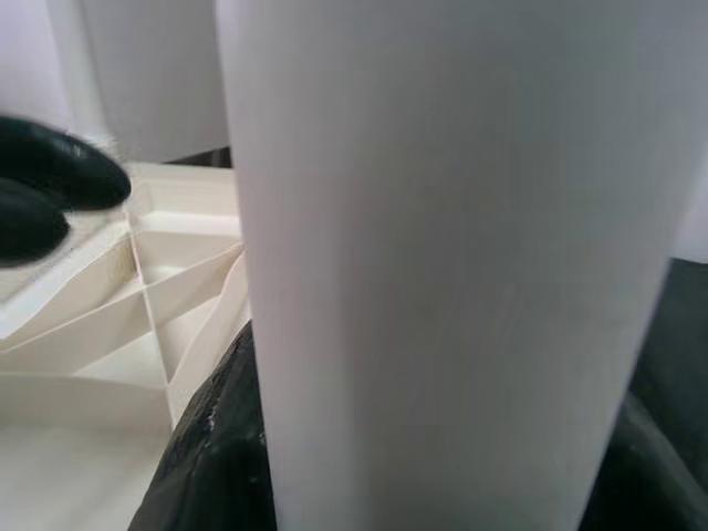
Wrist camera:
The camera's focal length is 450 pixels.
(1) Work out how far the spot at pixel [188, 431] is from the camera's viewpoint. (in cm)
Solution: 6.1 centimeters
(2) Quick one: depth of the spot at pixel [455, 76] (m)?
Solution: 0.044 meters
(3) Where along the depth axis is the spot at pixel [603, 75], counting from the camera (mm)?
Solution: 44 millimeters
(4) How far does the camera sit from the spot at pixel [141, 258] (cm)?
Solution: 42.9 centimeters
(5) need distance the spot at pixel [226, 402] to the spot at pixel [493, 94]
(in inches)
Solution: 2.0 inches
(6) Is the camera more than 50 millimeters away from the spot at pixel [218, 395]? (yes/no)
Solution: yes
